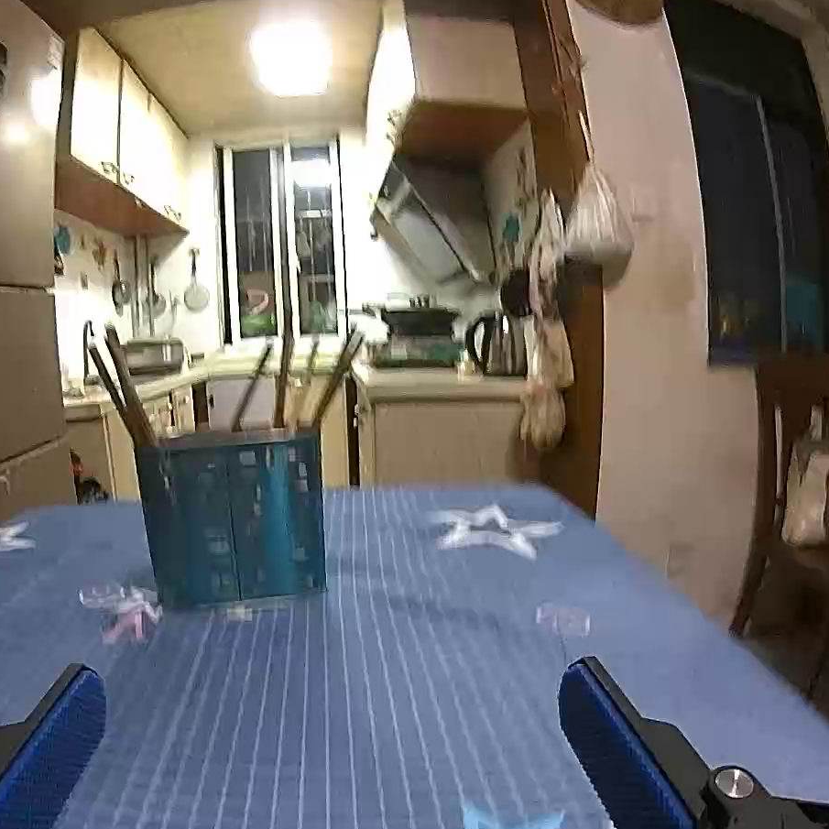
I'd like the distance from the camera to the brown chopstick near x=136, y=419.
[A] 1.758 m [B] 0.407 m [C] 0.846 m [D] 3.654 m
[B]
Not the length, the width: how wide is the blue perforated utensil holder?
[A] 0.080 m [B] 0.144 m
[B]
Of the two, the kitchen near x=355, y=117 and the blue perforated utensil holder, which one is farther back?
[A] the kitchen [B] the blue perforated utensil holder
[A]
